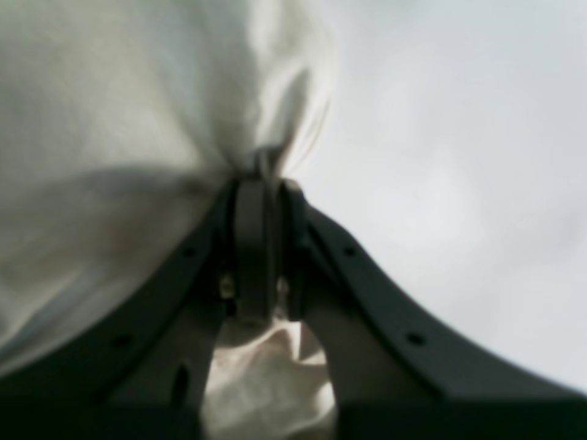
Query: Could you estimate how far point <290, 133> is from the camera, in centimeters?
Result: It's about 11.0 cm away.
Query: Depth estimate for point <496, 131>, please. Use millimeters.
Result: 126 mm or so.
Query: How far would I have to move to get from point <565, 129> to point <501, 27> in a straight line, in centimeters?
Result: They're about 4.4 cm apart.
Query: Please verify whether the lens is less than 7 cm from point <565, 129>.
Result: no
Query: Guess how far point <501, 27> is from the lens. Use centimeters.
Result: Somewhere near 11.9 cm.
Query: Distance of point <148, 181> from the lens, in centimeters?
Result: 11.0 cm, roughly.
